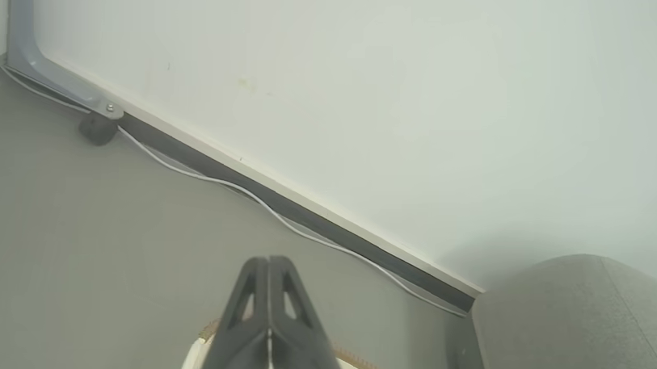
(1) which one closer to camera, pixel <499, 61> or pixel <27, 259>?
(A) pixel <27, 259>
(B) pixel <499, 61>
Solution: A
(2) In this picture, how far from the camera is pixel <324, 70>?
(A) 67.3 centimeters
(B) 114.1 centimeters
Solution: A
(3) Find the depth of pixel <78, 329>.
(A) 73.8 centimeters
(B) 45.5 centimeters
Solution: B
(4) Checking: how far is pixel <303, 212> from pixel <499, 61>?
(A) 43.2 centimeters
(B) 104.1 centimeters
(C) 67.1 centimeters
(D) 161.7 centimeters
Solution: A
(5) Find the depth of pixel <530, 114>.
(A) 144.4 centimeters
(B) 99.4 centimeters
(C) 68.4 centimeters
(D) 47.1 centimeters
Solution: C
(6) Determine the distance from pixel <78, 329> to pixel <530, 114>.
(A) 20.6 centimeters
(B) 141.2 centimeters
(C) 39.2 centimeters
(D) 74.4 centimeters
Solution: D
